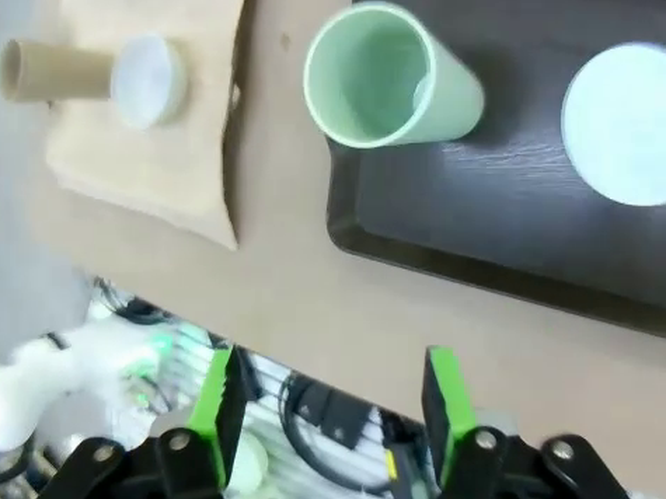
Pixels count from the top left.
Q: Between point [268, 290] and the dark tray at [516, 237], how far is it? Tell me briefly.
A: About 31.3 centimeters, straight-line.
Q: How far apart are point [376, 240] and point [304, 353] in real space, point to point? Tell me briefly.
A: Looks like 18.2 centimeters.
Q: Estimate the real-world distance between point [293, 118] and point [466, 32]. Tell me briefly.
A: Best guess: 21.2 centimeters.
